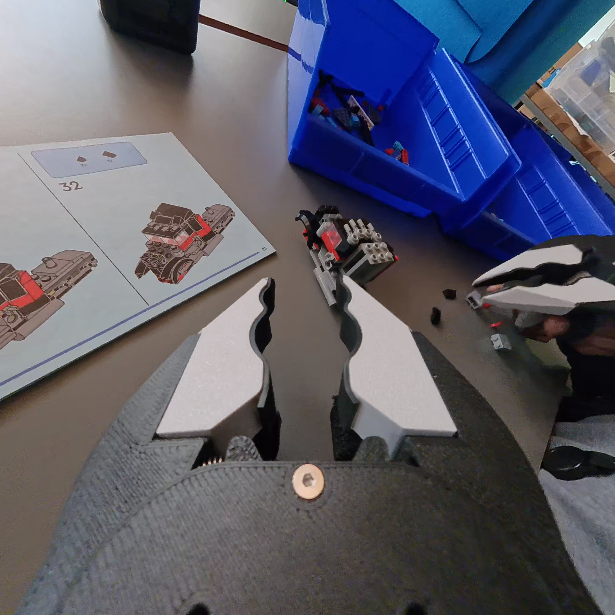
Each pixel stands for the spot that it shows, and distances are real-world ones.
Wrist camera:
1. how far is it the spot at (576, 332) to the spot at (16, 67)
About 47.2 centimeters.
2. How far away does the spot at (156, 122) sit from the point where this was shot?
It's about 20.2 centimeters away.
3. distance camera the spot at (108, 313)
About 13.2 centimeters from the camera.
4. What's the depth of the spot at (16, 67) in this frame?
It's roughly 16.8 centimeters from the lens.
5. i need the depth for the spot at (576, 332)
I'd say 23.3 centimeters.
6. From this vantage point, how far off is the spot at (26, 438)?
Around 10.1 centimeters.
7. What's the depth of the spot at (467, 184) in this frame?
It's about 28.5 centimeters away.
